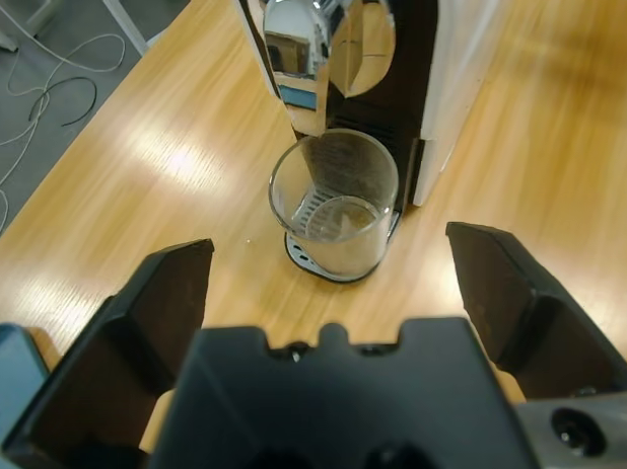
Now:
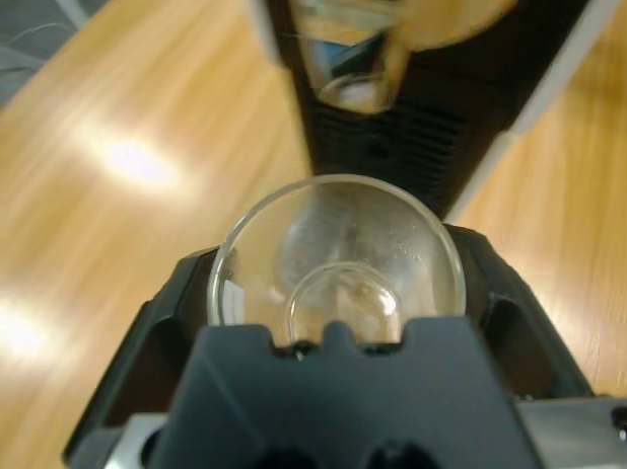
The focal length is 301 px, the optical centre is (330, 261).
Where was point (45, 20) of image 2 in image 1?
[99, 33]
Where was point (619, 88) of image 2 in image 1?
[592, 75]
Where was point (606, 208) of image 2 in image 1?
[562, 183]
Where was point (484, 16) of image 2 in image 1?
[369, 75]
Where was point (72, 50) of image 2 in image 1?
[136, 74]
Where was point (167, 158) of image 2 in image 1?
[211, 158]
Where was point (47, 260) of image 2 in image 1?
[130, 235]
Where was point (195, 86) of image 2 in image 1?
[230, 100]
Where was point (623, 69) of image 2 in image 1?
[599, 57]
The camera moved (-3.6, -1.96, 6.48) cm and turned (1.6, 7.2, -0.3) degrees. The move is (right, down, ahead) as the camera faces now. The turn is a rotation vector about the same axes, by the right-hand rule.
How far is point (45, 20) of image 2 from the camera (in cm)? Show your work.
Match in image 1: (99, 33)
Lens distortion: too large to triangulate
Depth by eye ≈ 150.2 cm
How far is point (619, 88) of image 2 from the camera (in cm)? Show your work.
Match in image 1: (592, 75)
Lens distortion: too large to triangulate
Depth by eye ≈ 25.5 cm
